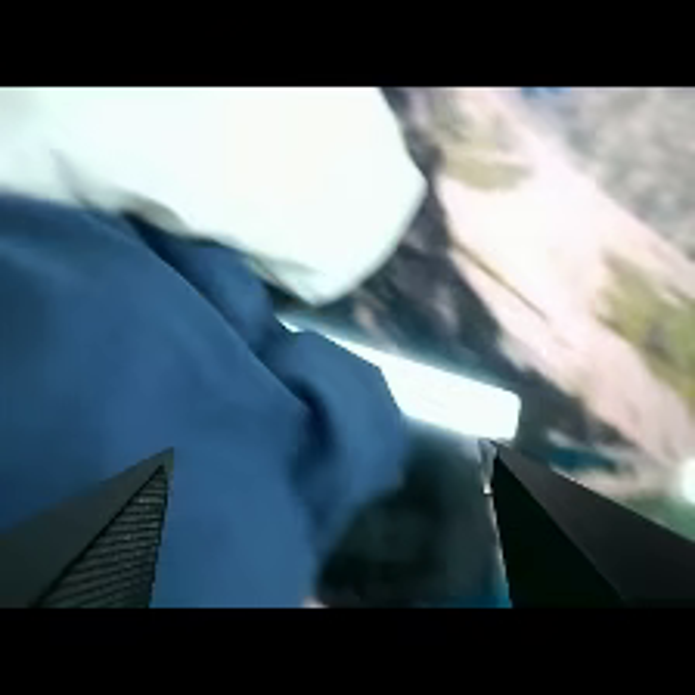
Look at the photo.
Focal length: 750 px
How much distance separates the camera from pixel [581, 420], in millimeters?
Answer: about 465 millimeters
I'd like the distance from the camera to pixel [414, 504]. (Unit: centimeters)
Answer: about 40.4 centimeters
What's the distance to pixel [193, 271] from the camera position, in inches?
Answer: about 12.6 inches
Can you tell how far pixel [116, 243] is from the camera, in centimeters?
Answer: about 28.5 centimeters
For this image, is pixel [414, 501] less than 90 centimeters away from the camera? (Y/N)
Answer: Y
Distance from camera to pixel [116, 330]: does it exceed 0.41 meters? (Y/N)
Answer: N
